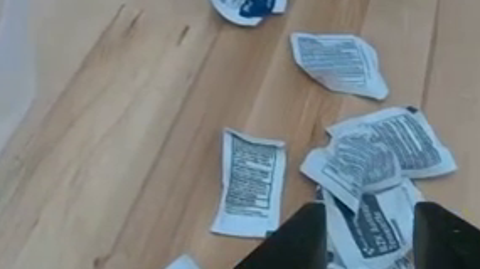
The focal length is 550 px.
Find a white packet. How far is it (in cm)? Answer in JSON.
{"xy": [255, 157], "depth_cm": 25.7}
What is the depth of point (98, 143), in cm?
24.5
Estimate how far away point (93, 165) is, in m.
0.24
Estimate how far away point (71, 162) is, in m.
0.24
